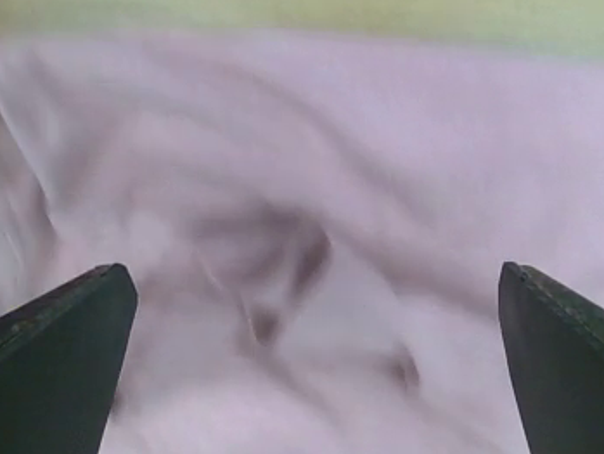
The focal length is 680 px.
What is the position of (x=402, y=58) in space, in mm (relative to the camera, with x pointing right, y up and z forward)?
(36, 60, 238)

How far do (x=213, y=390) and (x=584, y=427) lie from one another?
179 mm

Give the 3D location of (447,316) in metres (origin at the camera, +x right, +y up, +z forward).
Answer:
(0.056, -0.034, 0.256)

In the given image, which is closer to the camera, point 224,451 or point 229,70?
point 229,70

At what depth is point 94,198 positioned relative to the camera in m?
0.244

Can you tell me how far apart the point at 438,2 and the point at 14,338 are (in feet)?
0.615

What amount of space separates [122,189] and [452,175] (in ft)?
0.392

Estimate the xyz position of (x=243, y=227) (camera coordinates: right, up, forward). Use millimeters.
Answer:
(-21, 0, 247)

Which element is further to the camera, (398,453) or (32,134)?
(398,453)

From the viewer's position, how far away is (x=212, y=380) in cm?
25.8

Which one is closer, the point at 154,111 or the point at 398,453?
the point at 154,111

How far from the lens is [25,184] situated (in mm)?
242

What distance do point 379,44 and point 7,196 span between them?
0.142m

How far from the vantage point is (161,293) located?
25.1 cm

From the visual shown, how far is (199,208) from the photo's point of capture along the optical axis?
0.246m

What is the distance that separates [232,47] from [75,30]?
0.054 meters

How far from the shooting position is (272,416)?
0.857 feet

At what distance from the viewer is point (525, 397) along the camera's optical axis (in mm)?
130

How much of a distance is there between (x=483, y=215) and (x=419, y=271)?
0.032 meters

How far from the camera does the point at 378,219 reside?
24.9cm

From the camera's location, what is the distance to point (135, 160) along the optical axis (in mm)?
242
